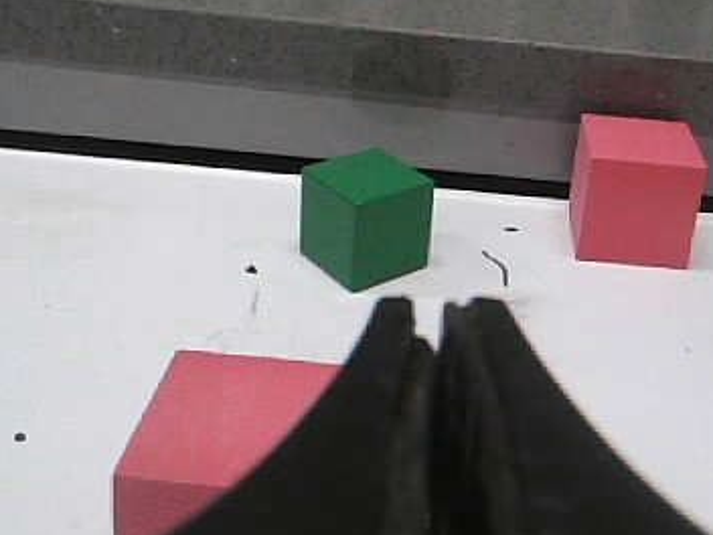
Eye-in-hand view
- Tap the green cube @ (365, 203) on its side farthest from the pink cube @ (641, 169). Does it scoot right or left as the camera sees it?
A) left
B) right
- B)
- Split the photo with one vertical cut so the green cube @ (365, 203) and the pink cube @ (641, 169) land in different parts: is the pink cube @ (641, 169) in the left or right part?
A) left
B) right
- B)
